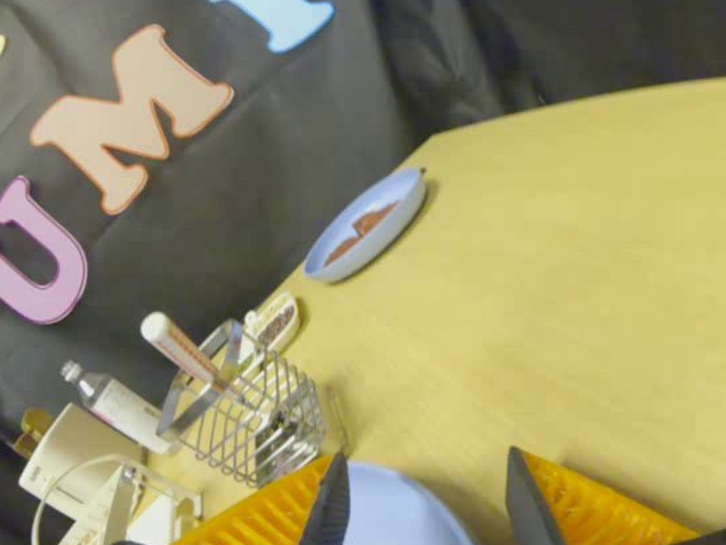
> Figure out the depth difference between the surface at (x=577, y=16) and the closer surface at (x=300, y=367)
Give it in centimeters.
20.9
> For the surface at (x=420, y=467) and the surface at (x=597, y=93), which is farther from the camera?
surface at (x=597, y=93)
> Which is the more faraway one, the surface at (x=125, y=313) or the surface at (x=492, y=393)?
surface at (x=125, y=313)
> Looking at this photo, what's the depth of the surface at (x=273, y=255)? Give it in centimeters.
87.9
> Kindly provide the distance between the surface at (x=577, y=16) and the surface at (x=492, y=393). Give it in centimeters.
84.4
